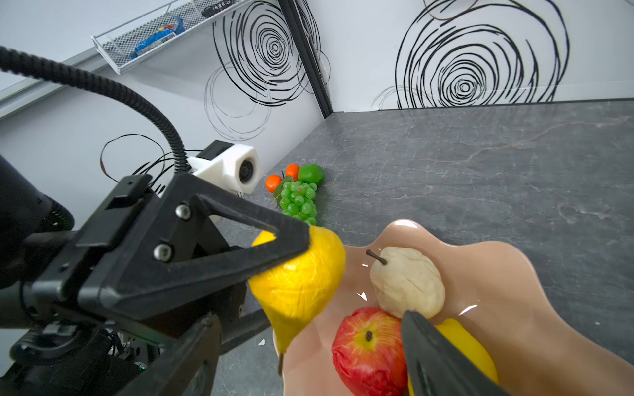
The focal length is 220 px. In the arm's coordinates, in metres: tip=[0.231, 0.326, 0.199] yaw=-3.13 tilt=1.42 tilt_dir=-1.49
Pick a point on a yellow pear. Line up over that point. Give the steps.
Yellow pear: pixel (298, 284)
Spot straight below the gripper: below the image
Offset right in the image ≈ -0.003 m
Offset up in the image ≈ 0.015 m
Image right, in the arm's axes = (cos(yaw), sin(yaw)) = (cos(-3.13), sin(-3.13)) = (-1.000, -0.012)
Image up, in the arm's axes = (-sin(yaw), cos(yaw)) = (0.012, -1.000)
Move = offset right × image right + offset up × image up = -0.003 × (-1.000, -0.012) + 0.015 × (0.012, -1.000) = (0.003, -0.015) m
Goal = tip + move = (0.231, 0.326) + (0.003, -0.015) = (0.234, 0.311) m
Distance to move = √(0.003² + (-0.015)²) = 0.015 m
Already lined up (within 0.02 m)? 0.015 < 0.02, so yes
